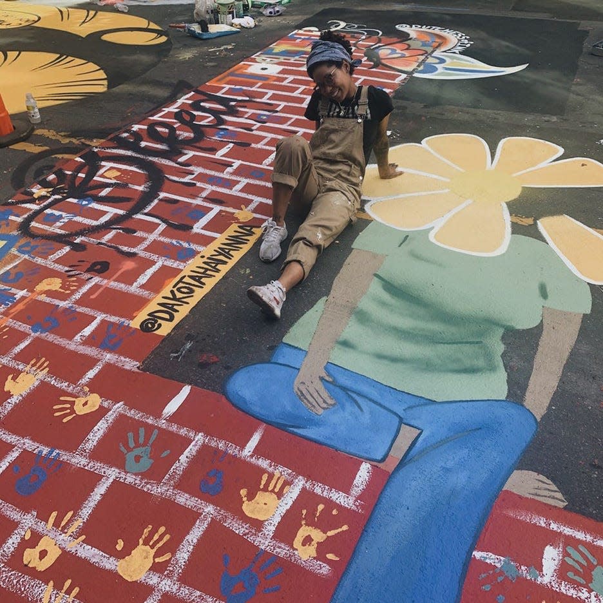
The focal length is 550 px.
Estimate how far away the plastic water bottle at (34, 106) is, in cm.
458.2
